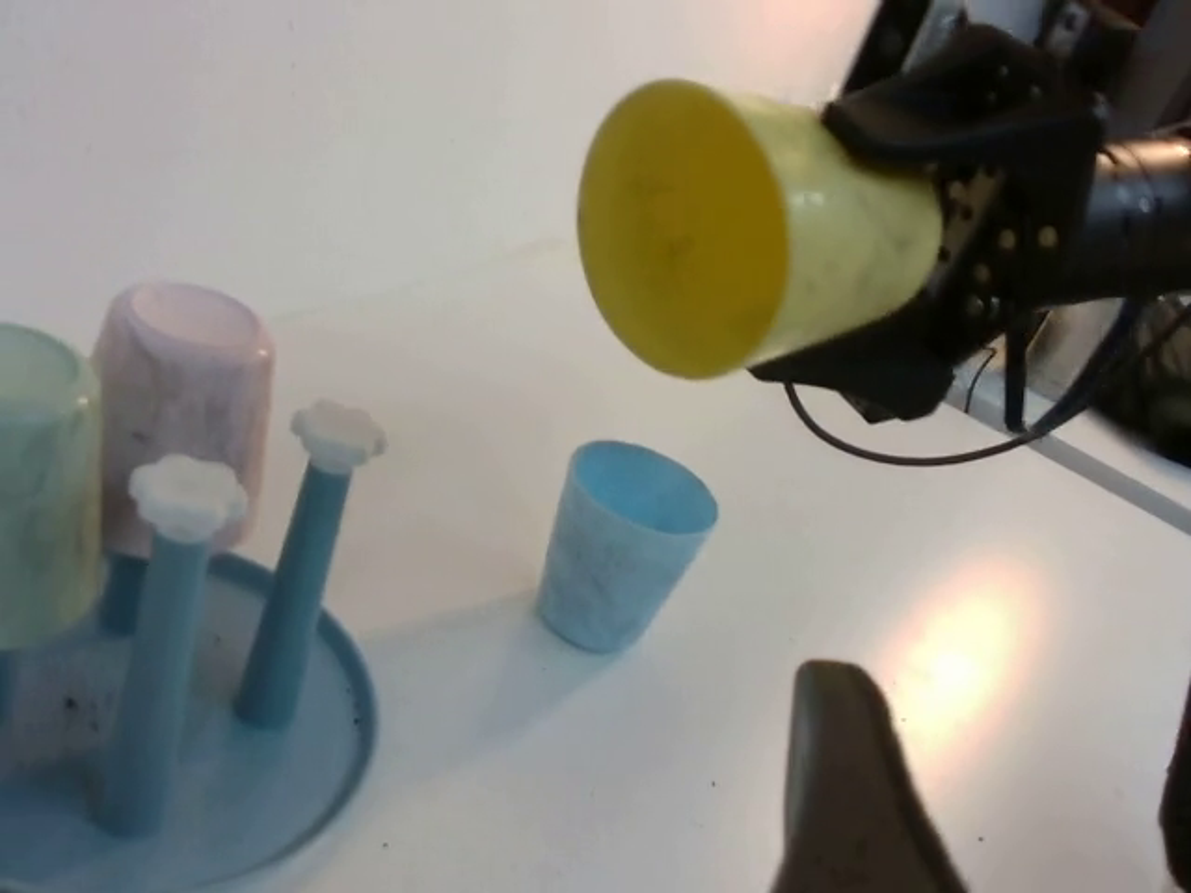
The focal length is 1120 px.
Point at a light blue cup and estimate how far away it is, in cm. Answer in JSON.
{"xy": [639, 531], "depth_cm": 54.1}
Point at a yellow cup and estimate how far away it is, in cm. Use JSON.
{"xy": [737, 240], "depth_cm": 28.7}
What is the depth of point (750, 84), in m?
1.232
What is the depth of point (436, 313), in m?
0.889
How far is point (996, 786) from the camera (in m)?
0.604
